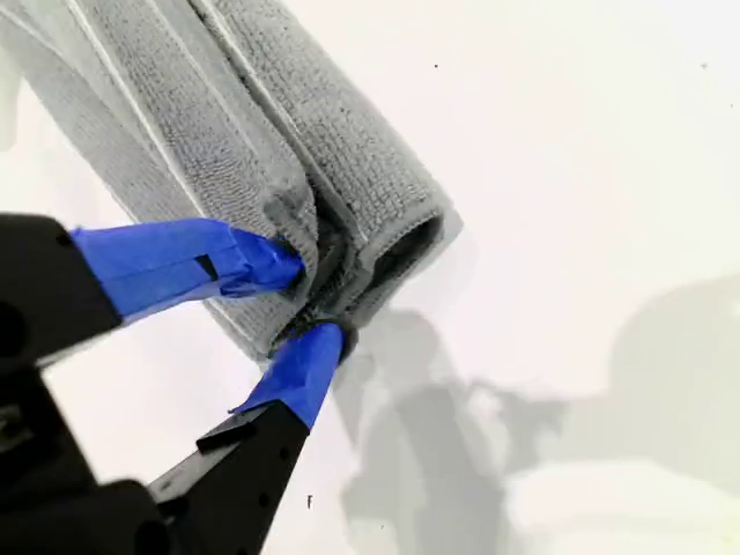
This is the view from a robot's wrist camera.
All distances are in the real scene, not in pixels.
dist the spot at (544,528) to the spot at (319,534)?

~7.5 centimeters

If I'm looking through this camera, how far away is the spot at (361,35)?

~15.2 centimeters

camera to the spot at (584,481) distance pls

~13.6 centimeters

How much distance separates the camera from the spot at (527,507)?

~14.3 centimeters

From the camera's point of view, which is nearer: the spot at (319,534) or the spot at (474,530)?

the spot at (474,530)

